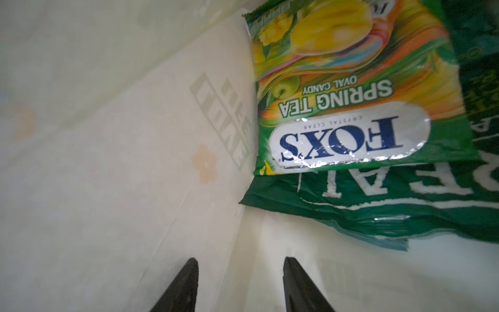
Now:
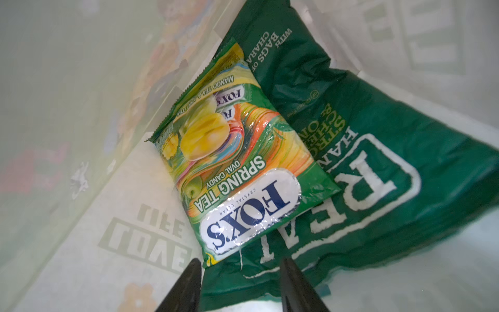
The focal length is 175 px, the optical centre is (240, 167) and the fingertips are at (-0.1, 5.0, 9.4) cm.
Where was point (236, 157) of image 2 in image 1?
[357, 70]
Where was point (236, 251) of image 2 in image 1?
[301, 172]
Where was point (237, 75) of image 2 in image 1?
out of view
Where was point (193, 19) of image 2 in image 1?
out of view
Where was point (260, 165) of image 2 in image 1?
[384, 92]
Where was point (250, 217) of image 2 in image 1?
[340, 144]
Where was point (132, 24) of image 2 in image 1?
out of view
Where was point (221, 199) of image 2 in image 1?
[313, 111]
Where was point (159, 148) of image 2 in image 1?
[256, 29]
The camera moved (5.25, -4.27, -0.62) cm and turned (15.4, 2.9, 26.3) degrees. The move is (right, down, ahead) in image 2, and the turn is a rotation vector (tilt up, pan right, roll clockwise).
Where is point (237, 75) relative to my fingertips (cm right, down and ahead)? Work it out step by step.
In image 1: out of view, so can't triangulate
Estimated depth ≈ 15.6 cm
Right of the camera ≈ -0.3 cm
Down from the camera ≈ -7.7 cm
From the fingertips = (right, down, depth) - fingertips = (-0.3, -7.7, 15.6) - (-0.1, 5.0, 9.4) = (-0.2, -12.7, 6.2) cm
Would closing now pinch that exact spot? no
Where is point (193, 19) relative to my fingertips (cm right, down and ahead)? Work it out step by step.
In image 1: out of view, so can't triangulate
Estimated depth ≈ 15.4 cm
Right of the camera ≈ -4.1 cm
Down from the camera ≈ -12.2 cm
From the fingertips = (right, down, depth) - fingertips = (-4.1, -12.2, 15.4) - (-0.1, 5.0, 9.4) = (-4.0, -17.2, 6.0) cm
Would closing now pinch that exact spot? no
